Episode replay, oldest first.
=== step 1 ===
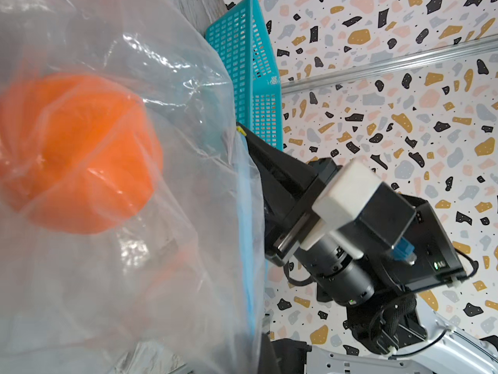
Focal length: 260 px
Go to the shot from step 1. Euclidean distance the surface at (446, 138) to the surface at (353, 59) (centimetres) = 36
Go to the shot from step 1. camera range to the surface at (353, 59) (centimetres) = 85
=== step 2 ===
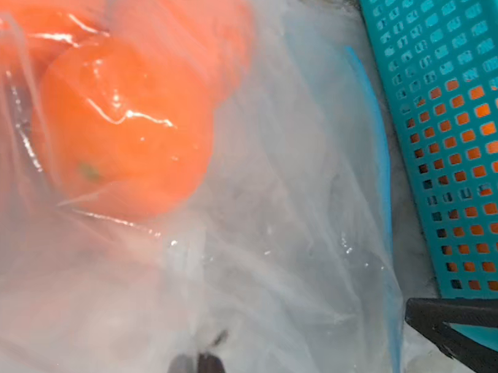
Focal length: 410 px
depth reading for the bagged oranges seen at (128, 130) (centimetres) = 16
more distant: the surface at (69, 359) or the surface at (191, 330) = surface at (191, 330)
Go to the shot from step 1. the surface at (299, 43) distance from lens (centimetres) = 81
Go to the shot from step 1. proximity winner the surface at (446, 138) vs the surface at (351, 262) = surface at (351, 262)
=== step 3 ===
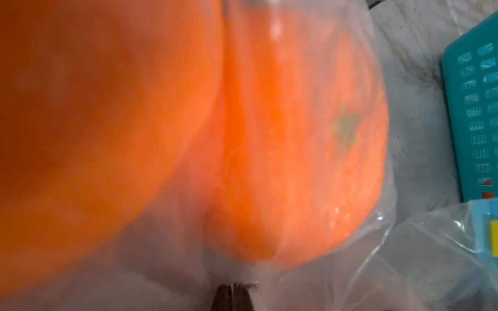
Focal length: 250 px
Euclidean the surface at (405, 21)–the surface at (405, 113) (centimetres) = 7
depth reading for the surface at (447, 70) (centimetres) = 23
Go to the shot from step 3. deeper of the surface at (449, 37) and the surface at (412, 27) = surface at (449, 37)
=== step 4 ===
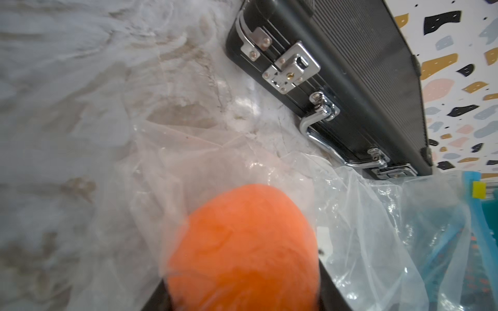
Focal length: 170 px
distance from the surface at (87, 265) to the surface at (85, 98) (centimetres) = 8
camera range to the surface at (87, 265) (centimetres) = 9
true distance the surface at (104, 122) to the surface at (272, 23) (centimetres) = 12
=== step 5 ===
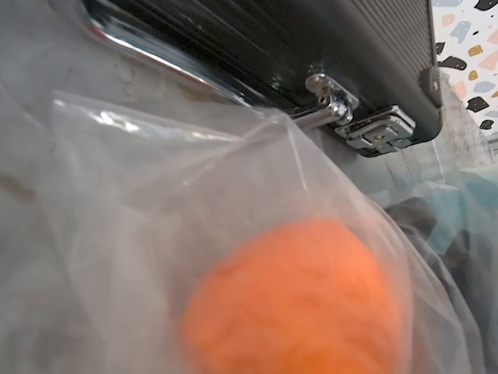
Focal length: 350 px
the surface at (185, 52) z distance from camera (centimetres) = 14
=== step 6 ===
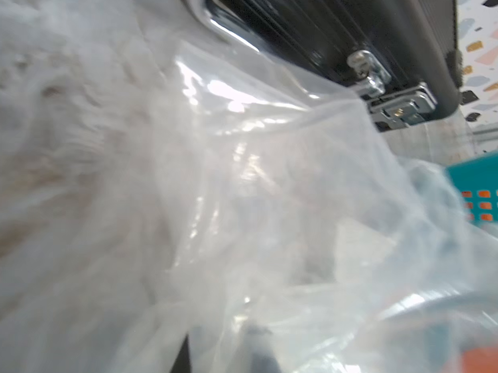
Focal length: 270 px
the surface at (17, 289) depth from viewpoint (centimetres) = 7
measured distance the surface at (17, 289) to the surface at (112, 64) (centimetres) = 7
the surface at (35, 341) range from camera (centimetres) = 7
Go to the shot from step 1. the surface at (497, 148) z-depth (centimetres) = 72
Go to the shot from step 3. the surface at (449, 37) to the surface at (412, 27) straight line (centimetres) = 7
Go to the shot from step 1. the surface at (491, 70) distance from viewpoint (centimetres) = 77
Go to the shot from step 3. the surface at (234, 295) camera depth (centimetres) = 8
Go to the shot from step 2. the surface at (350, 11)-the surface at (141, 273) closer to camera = surface at (141, 273)
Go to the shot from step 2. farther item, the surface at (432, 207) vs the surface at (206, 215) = surface at (432, 207)
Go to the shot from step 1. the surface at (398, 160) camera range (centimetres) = 80
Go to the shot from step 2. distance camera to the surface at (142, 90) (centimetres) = 16
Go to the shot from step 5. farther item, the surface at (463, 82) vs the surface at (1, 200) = surface at (463, 82)
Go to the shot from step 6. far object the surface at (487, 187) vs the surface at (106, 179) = surface at (487, 187)
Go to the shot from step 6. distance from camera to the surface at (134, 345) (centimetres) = 9
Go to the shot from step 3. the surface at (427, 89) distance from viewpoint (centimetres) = 21
